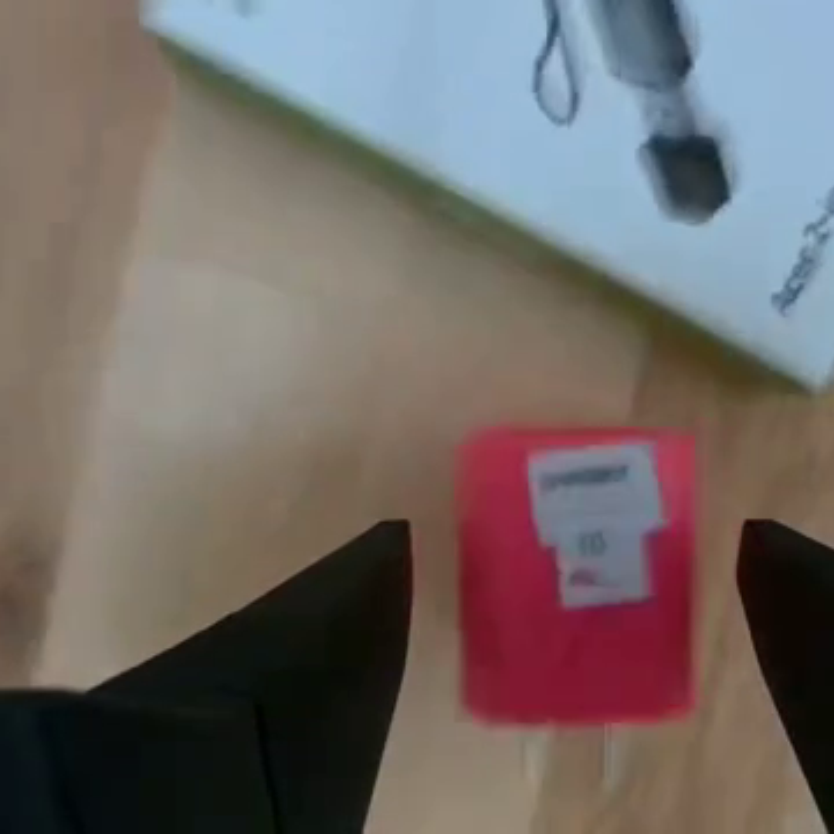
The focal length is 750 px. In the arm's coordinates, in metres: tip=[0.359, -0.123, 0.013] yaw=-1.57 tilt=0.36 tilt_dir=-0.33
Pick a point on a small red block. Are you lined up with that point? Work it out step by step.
Small red block: pixel (578, 582)
Going straight down, the gripper lands at: (584, 556)
Error right in the picture: about -0.004 m
Error up in the picture: about -0.001 m
Picture right, in the arm's axes = (cos(yaw), sin(yaw)) = (cos(-1.57), sin(-1.57)) = (0.001, -1.000)
Picture up, in the arm's axes = (-sin(yaw), cos(yaw)) = (1.000, 0.001)
Move = error right * picture right + error up * picture up = -0.004 * (0.001, -1.000) + (-0.001) * (1.000, 0.001) = (-0.001, 0.004) m
Target = tip + move = (0.359, -0.123) + (-0.001, 0.004) = (0.358, -0.119) m
Distance to move = sqrt((-0.001)^2 + 0.004^2) = 0.004 m
Lined up (within 0.02 m)? 0.004 < 0.02, so yes
